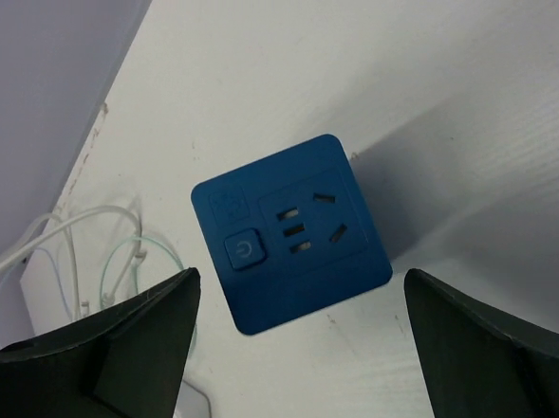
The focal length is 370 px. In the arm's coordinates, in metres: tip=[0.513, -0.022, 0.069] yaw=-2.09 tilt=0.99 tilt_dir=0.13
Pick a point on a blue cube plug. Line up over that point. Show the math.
Blue cube plug: pixel (292, 239)
Going straight down, the gripper lands at: (302, 278)
Gap right in the image ≈ 0.007 m (measured parallel to the ground, though from here the point appears left of the landing spot)
Gap up in the image ≈ 0.018 m
Image right, in the arm's axes = (cos(yaw), sin(yaw)) = (cos(-2.09), sin(-2.09)) = (-0.496, -0.868)
Image up, in the arm's axes = (-sin(yaw), cos(yaw)) = (0.868, -0.496)
Move = gap right · image right + gap up · image up = 0.007 · (-0.496, -0.868) + 0.018 · (0.868, -0.496) = (0.012, -0.015) m
Goal = tip + move = (0.513, -0.022) + (0.012, -0.015) = (0.525, -0.037) m
Distance to move = √(0.012² + (-0.015)²) = 0.019 m
Lined up before the move (within 0.02 m)? 0.019 < 0.02, so yes
